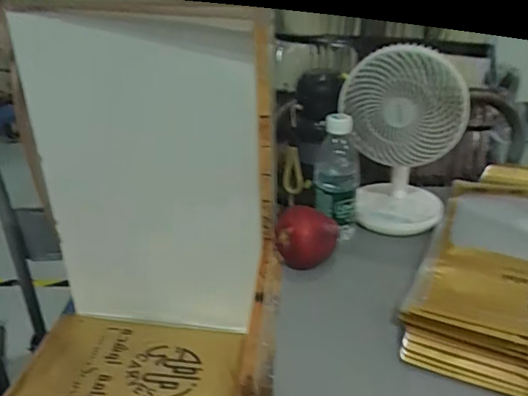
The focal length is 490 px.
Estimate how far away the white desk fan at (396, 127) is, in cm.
66.9
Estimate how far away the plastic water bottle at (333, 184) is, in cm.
67.3
